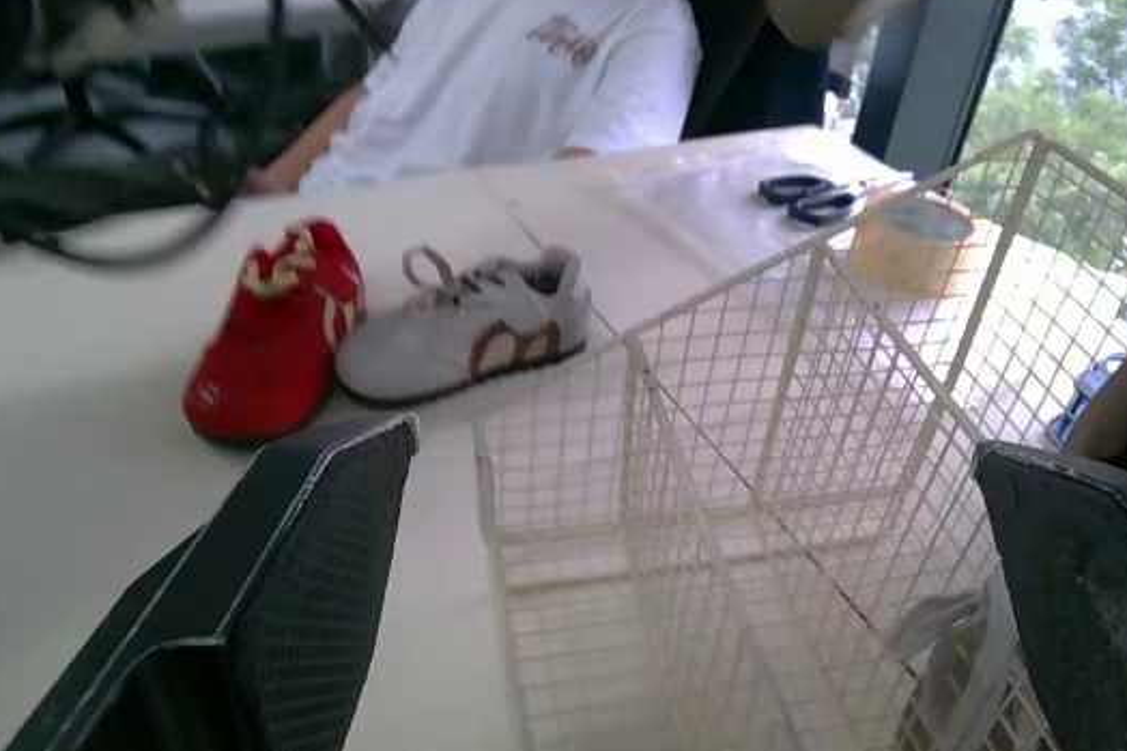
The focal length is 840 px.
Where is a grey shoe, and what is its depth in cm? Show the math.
Position in the image: (497, 319)
Endpoints: (340, 350), (583, 277)
Size in pixels = sqrt((583 - 340)**2 + (350 - 277)**2) = 254 px
True size ~ 15.0 cm
Distance = focal length * true size / size in pixels = 840 * 15.0 / 254 = 49.6 cm
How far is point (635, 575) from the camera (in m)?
0.401
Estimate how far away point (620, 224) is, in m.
0.701
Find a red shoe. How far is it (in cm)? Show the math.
Position in the image: (263, 377)
Endpoints: (229, 312), (333, 360)
Size in pixels = sqrt((333 - 229)**2 + (360 - 312)**2) = 115 px
True size ~ 6.2 cm
Distance = focal length * true size / size in pixels = 840 * 6.2 / 115 = 45.3 cm
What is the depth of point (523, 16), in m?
0.949
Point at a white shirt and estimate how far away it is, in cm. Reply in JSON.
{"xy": [525, 57], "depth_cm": 94.3}
